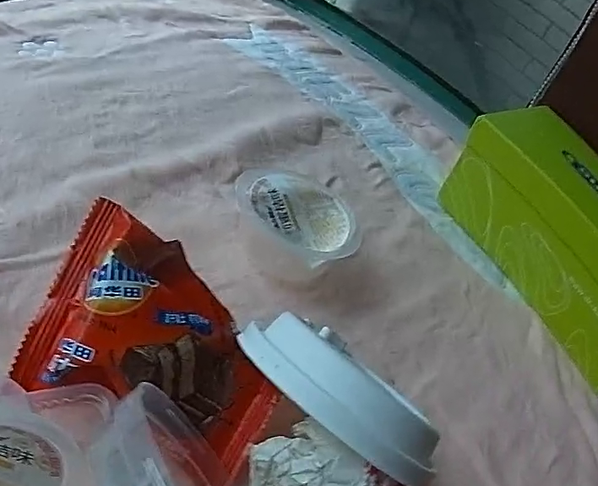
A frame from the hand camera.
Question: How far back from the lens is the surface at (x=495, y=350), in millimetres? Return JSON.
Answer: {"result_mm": 317}

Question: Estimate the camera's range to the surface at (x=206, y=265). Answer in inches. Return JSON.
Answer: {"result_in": 10.4}

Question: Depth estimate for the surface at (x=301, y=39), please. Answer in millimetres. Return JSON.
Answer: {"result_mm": 595}

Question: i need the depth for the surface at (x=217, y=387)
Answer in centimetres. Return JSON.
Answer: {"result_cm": 18.5}

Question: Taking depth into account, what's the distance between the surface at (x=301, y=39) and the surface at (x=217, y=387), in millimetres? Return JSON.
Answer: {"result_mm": 509}

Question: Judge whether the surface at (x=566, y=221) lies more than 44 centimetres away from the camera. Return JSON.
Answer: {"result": false}

